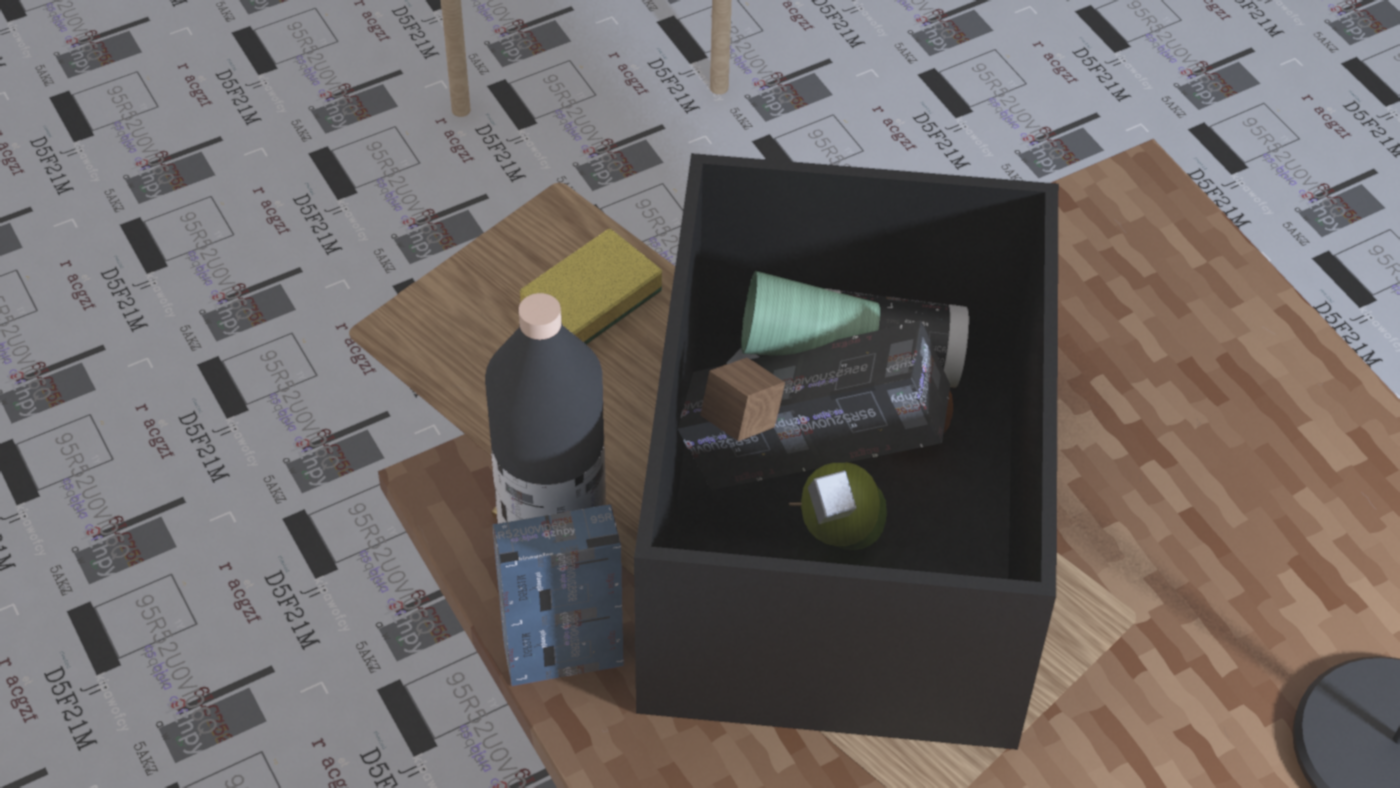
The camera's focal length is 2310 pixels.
camera range to the block at x=742, y=399	177 cm.
the cup at x=800, y=316 distance from viewpoint	183 cm.
the spot at pixel x=1390, y=302 camera distance	317 cm.
proximity winner the box at x=830, y=408 vs the spot at pixel x=1068, y=322	The box at x=830, y=408.
the spot at pixel x=727, y=386 distance from viewpoint	178 cm.
range the cup at x=800, y=316 to the block at x=742, y=399	10 cm.
